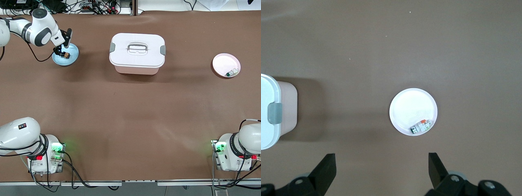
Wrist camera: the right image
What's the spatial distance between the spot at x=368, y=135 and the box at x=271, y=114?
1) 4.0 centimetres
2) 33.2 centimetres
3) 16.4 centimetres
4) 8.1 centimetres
2
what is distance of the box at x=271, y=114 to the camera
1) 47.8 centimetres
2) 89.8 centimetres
1
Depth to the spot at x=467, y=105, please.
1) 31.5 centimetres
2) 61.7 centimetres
2
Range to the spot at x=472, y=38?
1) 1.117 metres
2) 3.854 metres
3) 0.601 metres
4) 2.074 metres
3
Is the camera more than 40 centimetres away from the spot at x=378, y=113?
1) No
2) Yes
2
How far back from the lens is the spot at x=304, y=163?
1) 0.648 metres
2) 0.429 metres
1
